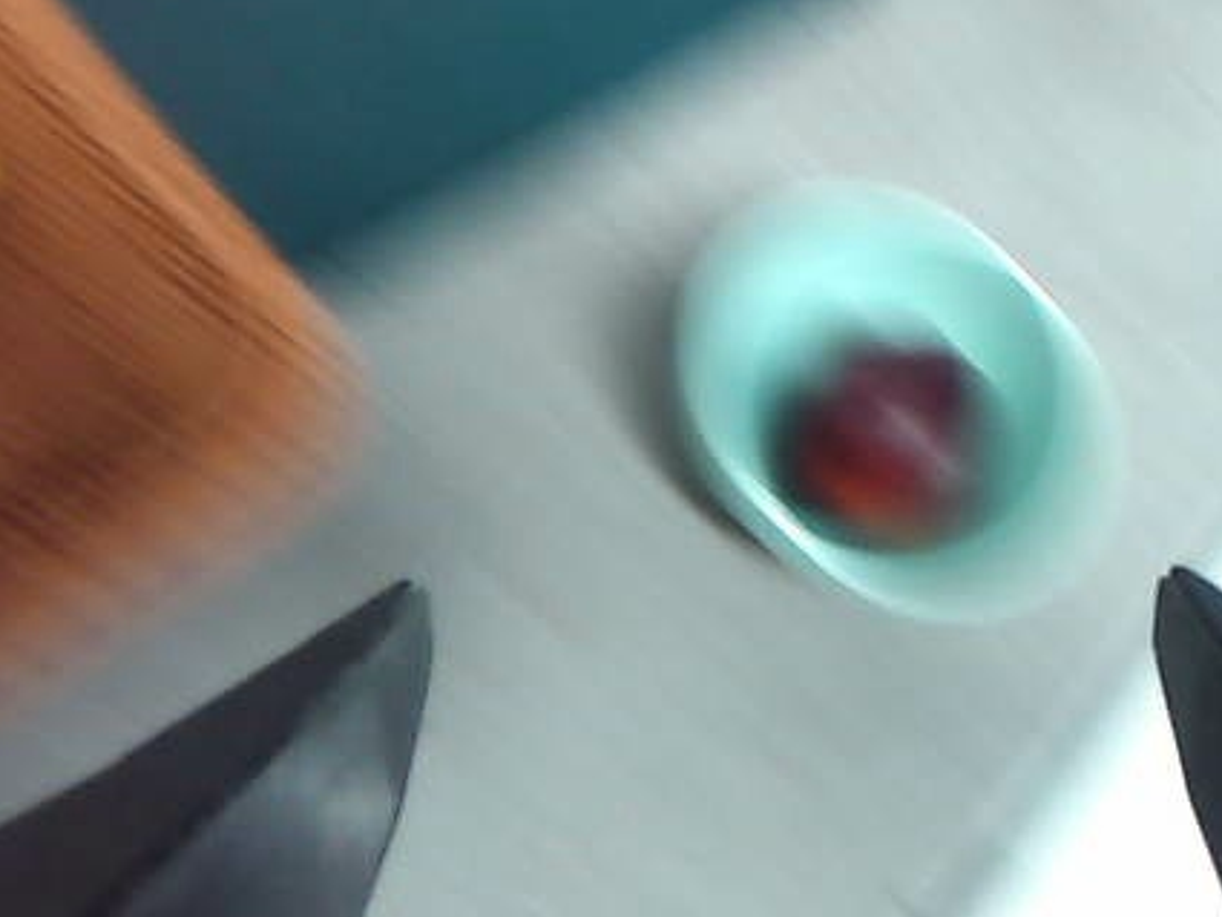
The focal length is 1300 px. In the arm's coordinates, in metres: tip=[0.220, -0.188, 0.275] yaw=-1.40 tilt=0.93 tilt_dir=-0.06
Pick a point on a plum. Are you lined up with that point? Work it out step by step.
Plum: pixel (884, 441)
Going straight down, the gripper lands at: (523, 909)
Error right in the picture ≈ 0.083 m
Error up in the picture ≈ 0.115 m
Picture right, in the arm's axes = (cos(yaw), sin(yaw)) = (cos(-1.40), sin(-1.40)) = (0.170, -0.985)
Picture up, in the arm's axes = (-sin(yaw), cos(yaw)) = (0.985, 0.170)
Move = error right × picture right + error up × picture up = 0.083 × (0.170, -0.985) + 0.115 × (0.985, 0.170) = (0.127, -0.062) m
Goal = tip + move = (0.220, -0.188) + (0.127, -0.062) = (0.347, -0.250) m
Distance to move = √(0.127² + (-0.062)²) = 0.141 m
Lined up (within 0.02 m)? 0.141 ≥ 0.02, so no
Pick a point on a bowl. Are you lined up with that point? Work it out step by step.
Bowl: pixel (1036, 441)
Going straight down, the gripper lands at: (523, 909)
Error right in the picture ≈ 0.139 m
Error up in the picture ≈ 0.129 m
Picture right, in the arm's axes = (cos(yaw), sin(yaw)) = (cos(-1.40), sin(-1.40)) = (0.170, -0.985)
Picture up, in the arm's axes = (-sin(yaw), cos(yaw)) = (0.985, 0.170)
Move = error right × picture right + error up × picture up = 0.139 × (0.170, -0.985) + 0.129 × (0.985, 0.170) = (0.151, -0.115) m
Goal = tip + move = (0.220, -0.188) + (0.151, -0.115) = (0.371, -0.303) m
Distance to move = √(0.151² + (-0.115)²) = 0.190 m
Lined up (within 0.02 m)? 0.190 ≥ 0.02, so no
